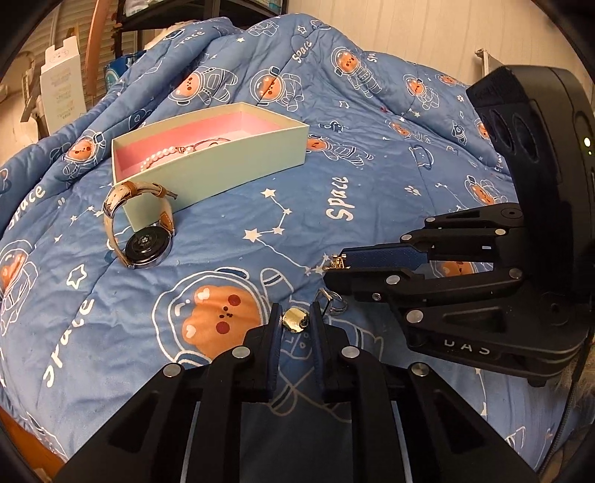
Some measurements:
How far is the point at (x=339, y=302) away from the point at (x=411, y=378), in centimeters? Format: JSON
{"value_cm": 7}
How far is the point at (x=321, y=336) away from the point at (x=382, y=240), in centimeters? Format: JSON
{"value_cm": 11}
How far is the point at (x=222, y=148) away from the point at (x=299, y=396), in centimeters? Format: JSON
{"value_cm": 19}
